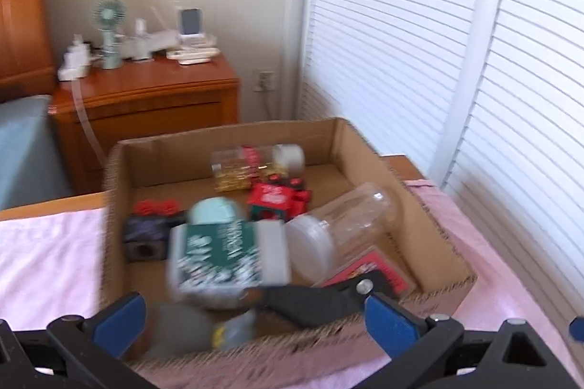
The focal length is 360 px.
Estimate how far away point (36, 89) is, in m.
0.831
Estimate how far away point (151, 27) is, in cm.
102.9
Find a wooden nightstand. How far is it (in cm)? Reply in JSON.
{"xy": [157, 97], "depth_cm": 80.8}
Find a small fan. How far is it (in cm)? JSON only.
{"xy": [106, 17], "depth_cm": 82.6}
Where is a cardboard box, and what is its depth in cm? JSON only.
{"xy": [168, 166], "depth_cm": 37.4}
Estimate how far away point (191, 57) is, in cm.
91.7
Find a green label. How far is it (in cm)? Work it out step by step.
Pixel: (221, 254)
Endpoints: (180, 258), (259, 252)
Size in pixels = sqrt((259 - 180)^2 + (258 - 252)^2) = 79 px
True size ≈ 5.7 cm
Distance from the camera = focal length * true size / size in pixels = 360 * 5.7 / 79 = 26.0 cm
